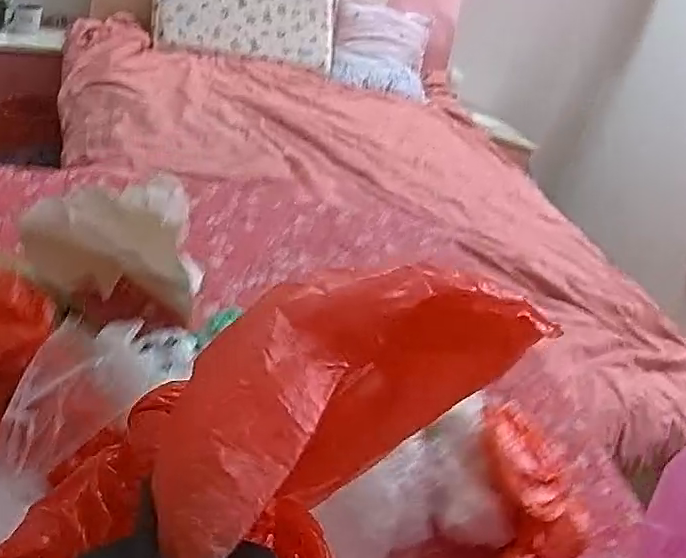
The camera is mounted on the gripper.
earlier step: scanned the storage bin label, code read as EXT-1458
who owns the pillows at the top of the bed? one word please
unknown
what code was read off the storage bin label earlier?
it was EXT-1458
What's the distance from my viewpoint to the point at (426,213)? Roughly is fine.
1.5 metres
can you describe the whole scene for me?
it's a bedroom with a bed covered in pinkish bedding, with a patterned cushion and a pale pillow at the far end. a jumble of red and clear plastic bags fills the foreground, and there are bedside tables on either side of the bed. the walls on the right are plain and pale.
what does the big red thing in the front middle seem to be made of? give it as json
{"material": "thin plastic"}
